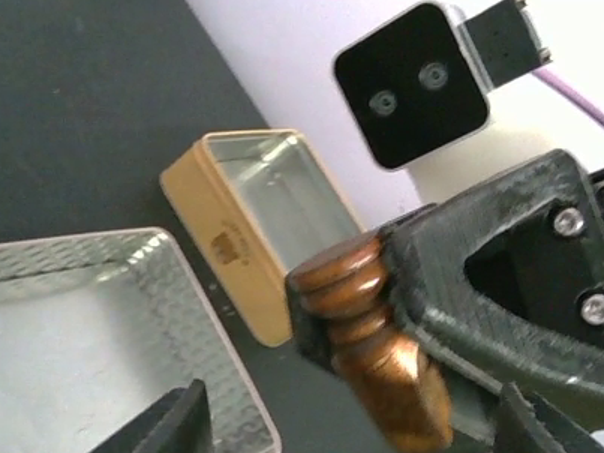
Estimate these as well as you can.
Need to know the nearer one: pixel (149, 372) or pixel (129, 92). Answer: pixel (149, 372)
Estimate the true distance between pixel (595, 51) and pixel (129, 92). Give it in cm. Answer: 47.6
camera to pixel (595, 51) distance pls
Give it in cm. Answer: 59.6
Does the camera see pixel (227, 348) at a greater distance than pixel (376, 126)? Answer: yes
